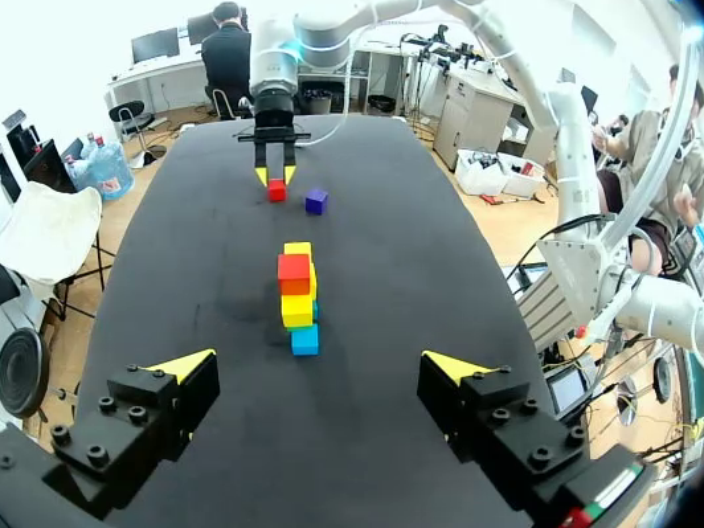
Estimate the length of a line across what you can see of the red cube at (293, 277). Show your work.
True size: about 3.9 cm
Endpoints: (293, 254), (293, 294)
Size in the image = 294 - 254 = 40 px
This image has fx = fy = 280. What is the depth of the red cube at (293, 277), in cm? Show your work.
Depth = focal length * true size / size in the image = 280 * 3.9 / 40 = 27.3 cm
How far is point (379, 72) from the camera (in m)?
2.50
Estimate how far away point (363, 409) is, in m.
0.28
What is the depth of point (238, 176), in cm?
56.1
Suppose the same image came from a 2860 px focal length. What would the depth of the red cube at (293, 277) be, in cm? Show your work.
Depth = focal length * true size / size in the image = 2860 * 3.9 / 40 = 278.9 cm
